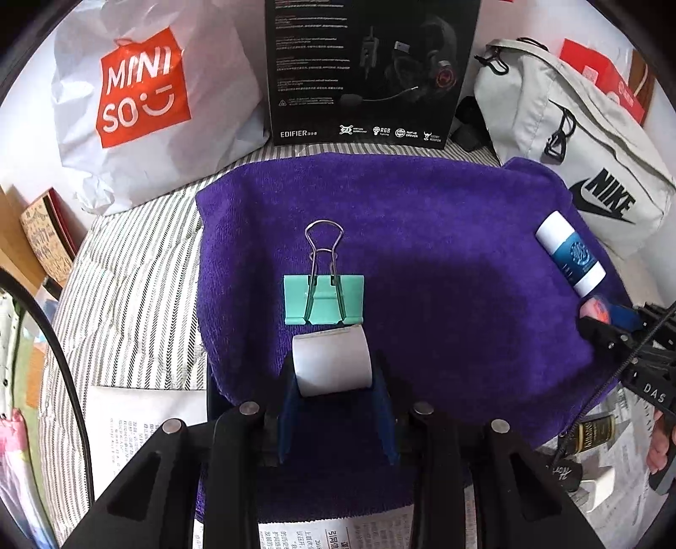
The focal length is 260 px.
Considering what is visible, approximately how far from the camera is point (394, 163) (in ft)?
0.58

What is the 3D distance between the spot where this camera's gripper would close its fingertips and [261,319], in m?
0.04

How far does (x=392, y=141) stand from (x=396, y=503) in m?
0.33

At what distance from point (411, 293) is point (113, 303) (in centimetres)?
21.8

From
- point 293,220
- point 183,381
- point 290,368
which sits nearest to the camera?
point 290,368

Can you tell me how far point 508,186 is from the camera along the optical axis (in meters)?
0.19

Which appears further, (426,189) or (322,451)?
(426,189)

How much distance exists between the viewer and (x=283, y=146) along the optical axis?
0.25 m

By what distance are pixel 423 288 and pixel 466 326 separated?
0.118ft

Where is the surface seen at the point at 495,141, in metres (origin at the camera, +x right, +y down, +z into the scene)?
(0.213, -0.201, 0.249)

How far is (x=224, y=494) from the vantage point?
1.65 inches

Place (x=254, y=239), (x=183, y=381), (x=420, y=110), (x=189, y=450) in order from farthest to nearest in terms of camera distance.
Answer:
(x=420, y=110), (x=254, y=239), (x=183, y=381), (x=189, y=450)

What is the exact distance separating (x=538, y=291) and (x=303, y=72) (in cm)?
28.3

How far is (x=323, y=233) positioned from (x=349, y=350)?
95mm

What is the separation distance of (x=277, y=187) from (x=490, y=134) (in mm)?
298

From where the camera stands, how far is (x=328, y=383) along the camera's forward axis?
0.10 metres

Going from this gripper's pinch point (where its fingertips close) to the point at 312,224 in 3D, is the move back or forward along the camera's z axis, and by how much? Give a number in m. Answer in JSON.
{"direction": "forward", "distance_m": 0.043}

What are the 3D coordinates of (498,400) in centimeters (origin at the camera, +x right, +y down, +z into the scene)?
(9.3, 6.0, 11.6)

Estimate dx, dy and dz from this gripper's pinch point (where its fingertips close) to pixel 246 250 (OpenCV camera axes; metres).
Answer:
(-0.049, -0.059, 0.008)

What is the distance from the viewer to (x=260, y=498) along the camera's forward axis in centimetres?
9.2

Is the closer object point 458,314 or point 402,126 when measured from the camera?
point 458,314

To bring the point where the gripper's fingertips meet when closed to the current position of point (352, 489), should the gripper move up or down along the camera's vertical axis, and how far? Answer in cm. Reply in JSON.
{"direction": "down", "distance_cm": 5.6}

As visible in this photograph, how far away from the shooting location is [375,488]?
3.76 inches

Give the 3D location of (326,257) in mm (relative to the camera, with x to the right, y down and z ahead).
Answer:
(-5, -23, 163)

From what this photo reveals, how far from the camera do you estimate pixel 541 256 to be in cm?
17.6

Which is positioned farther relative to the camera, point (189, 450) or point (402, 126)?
point (402, 126)

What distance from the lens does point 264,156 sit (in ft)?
0.79
